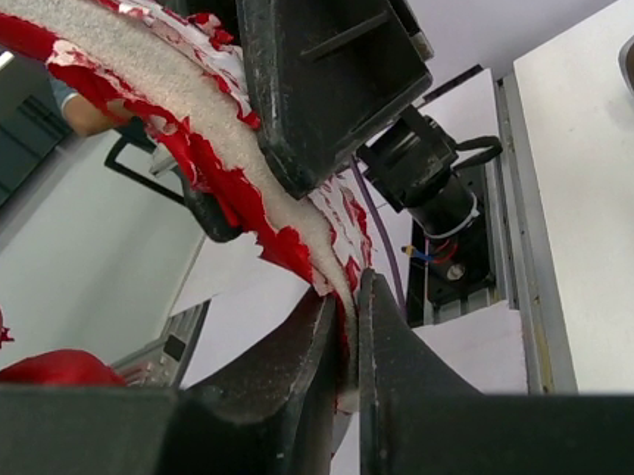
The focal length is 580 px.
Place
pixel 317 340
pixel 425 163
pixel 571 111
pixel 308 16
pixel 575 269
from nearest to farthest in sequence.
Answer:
pixel 317 340, pixel 308 16, pixel 575 269, pixel 425 163, pixel 571 111

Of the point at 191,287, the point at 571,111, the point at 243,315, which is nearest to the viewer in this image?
the point at 571,111

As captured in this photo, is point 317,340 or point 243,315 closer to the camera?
point 317,340

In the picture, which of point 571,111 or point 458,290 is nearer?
point 458,290

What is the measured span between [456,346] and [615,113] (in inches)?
11.15

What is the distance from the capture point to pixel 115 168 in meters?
1.923

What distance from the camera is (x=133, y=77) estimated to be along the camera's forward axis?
11.4 cm

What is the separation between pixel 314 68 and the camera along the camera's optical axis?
13.8 centimetres

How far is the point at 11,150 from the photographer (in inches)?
102.06

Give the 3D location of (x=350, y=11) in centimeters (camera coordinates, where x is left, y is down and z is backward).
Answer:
(-0.9, -6.2, -15.4)

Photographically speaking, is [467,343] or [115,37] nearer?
[115,37]

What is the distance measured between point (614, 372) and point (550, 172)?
0.788ft

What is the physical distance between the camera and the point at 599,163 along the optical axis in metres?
0.512

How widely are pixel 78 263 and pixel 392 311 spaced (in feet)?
9.022

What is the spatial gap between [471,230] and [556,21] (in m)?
0.362

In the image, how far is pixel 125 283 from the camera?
9.150 feet

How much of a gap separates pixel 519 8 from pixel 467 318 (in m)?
0.456

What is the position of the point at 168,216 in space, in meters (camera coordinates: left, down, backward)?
(0.776, -0.111, -3.140)

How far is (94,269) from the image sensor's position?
2.697m

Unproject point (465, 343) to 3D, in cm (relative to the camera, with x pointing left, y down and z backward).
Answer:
(-12.8, 9.1, -48.7)

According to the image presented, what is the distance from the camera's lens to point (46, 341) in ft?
7.951

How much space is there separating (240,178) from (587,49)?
26.10 inches

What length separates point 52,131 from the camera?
2.775 meters
